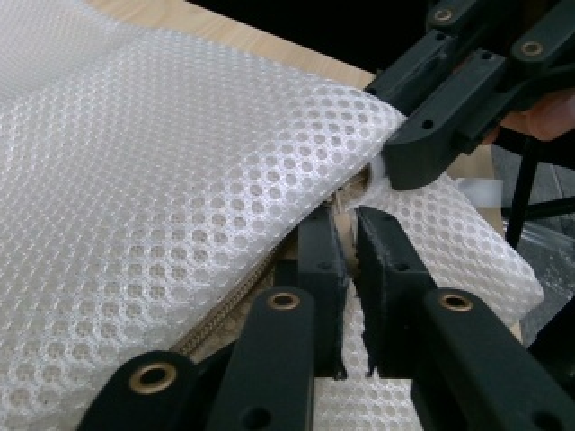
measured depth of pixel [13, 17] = 24.2 cm
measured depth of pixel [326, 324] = 7.5 cm
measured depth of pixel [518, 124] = 14.8 cm
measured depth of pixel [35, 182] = 13.2 cm
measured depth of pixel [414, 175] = 11.7 cm
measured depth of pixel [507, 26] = 13.2 cm
